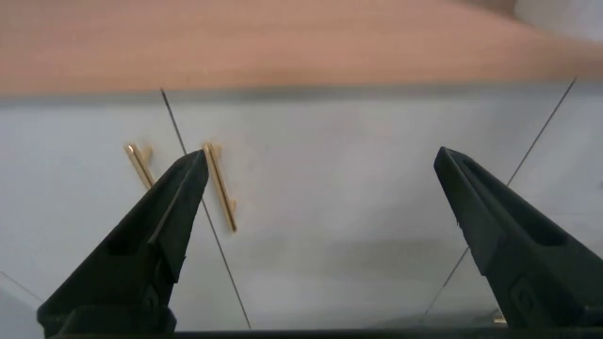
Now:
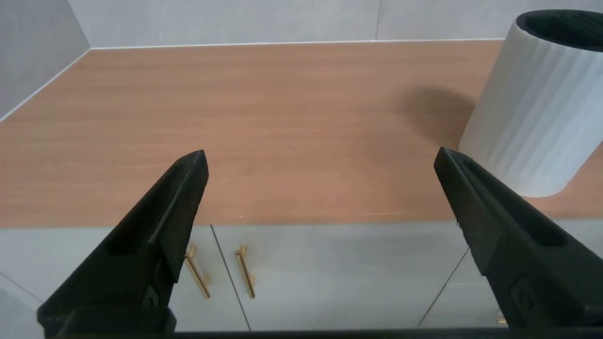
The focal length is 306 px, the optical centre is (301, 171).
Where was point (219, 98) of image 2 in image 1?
out of view
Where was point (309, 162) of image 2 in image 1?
[307, 23]
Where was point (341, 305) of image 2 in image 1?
[350, 258]
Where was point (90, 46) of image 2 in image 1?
out of view
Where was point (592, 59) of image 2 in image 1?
out of view
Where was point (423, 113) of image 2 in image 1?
out of view
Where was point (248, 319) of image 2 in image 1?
[231, 281]
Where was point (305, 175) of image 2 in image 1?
[302, 31]
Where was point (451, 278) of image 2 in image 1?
hidden
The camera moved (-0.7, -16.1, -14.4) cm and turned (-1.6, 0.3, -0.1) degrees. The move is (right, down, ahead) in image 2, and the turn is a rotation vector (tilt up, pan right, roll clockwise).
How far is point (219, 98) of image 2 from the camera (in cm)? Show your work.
Match in image 1: out of view, so can't triangulate
Depth by eye: about 62.7 cm
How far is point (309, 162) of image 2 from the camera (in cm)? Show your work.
Match in image 1: (307, 23)
Lens distortion: small
Without the rotation = (307, 23) rotated by (1.6, -0.3, 0.1) degrees = (306, 12)
Parallax in y = 12 - 162 = -150 px
Pixels from centre = 12 - 171 = -159 px
Depth = (focal length * move down - pixels from centre * move ahead) / parallax = (306 * (-16.1) - (-159) * (-14.4)) / (-150) = (-4926.6 - 2289.6) / (-150) = -7216.2 / (-150) = 48.1 cm
